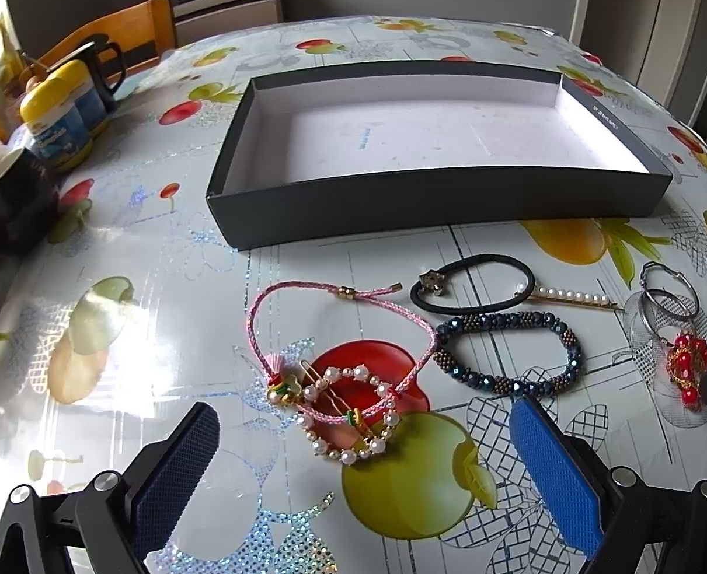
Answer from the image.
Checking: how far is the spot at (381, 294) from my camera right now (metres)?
0.173

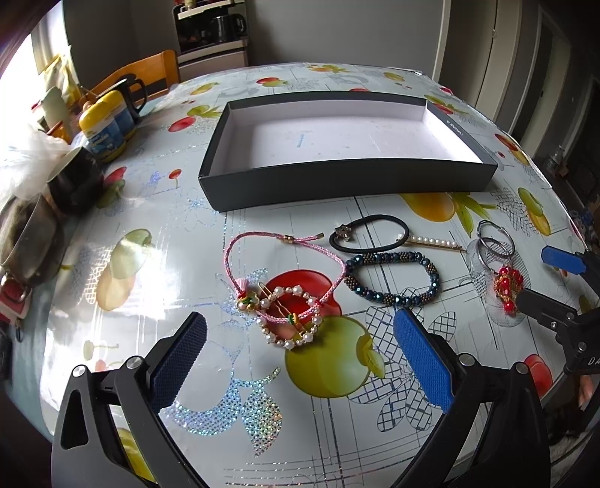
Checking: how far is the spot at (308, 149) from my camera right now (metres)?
0.236

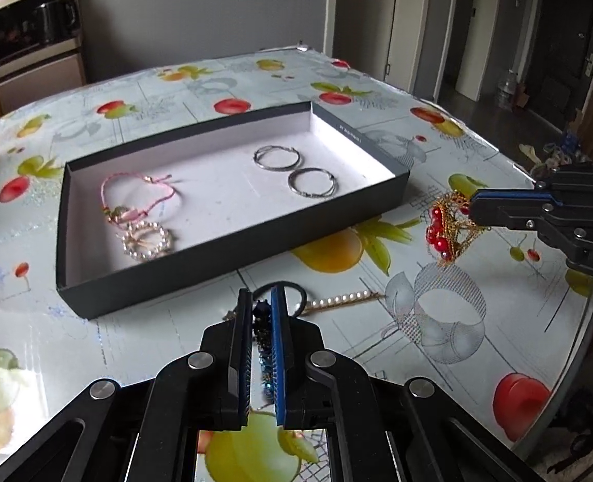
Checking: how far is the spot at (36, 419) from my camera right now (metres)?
0.131

